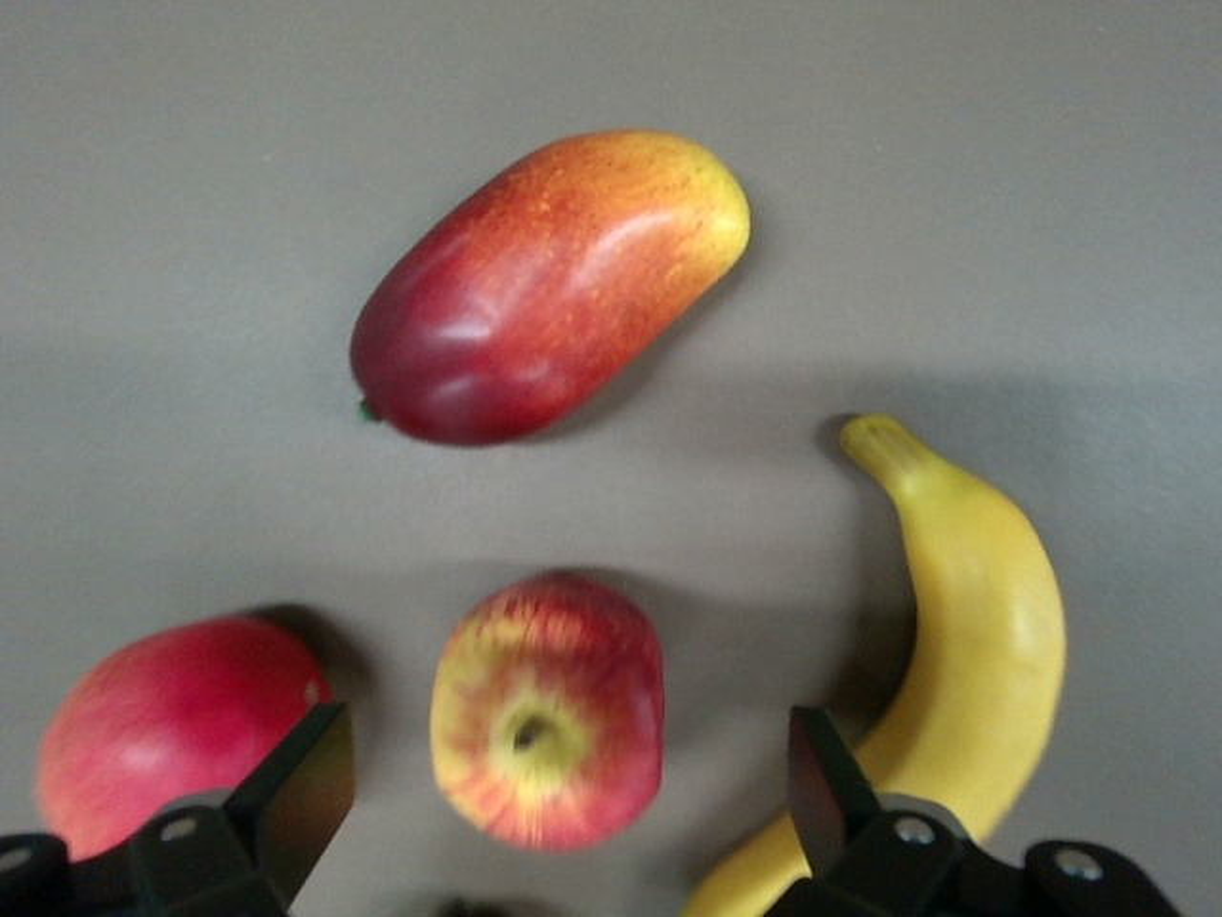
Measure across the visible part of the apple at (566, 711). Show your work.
Actual size ~ 6.2 cm
Opposite edges: (430, 711), (663, 711)
Size in the image = 663 - 430 = 233 px
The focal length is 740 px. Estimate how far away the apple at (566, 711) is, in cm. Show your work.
Distance = focal length * actual size / size in the image = 740 * 6.2 / 233 = 19.7 cm
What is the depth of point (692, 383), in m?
0.24
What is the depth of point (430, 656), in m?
0.26
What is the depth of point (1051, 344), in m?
0.23
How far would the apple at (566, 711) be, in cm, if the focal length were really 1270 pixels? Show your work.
Distance = focal length * actual size / size in the image = 1270 * 6.2 / 233 = 33.8 cm
